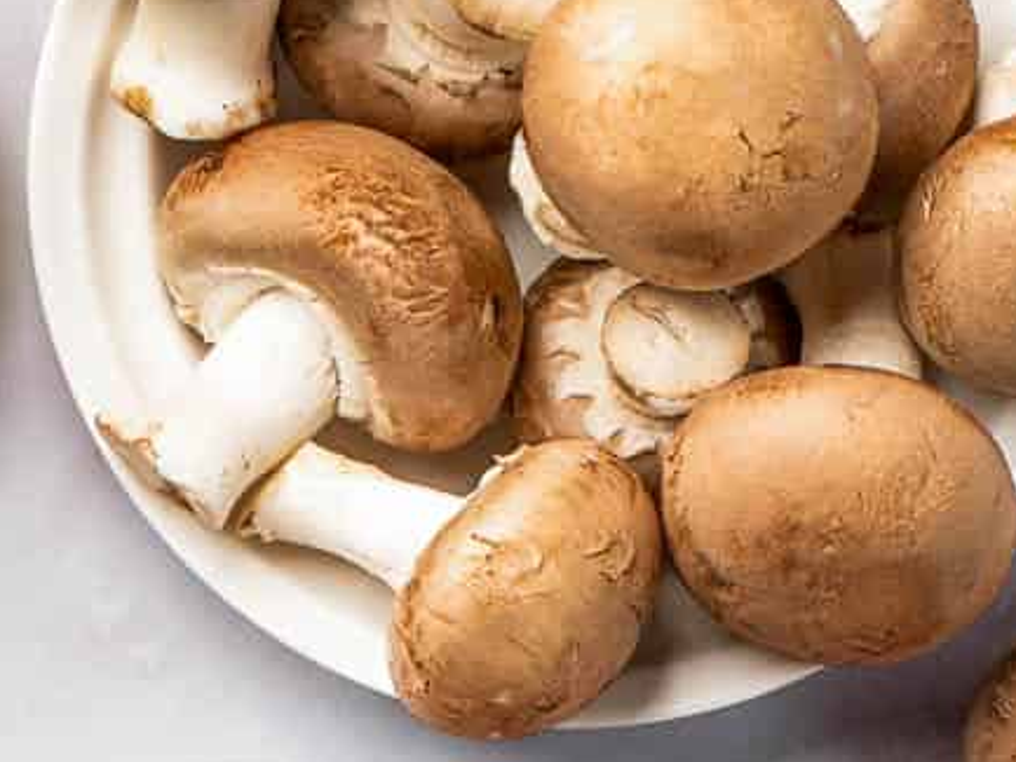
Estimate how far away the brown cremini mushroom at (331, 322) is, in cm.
96.3
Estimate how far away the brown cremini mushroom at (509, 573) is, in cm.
95.1
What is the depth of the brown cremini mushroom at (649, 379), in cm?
97.3
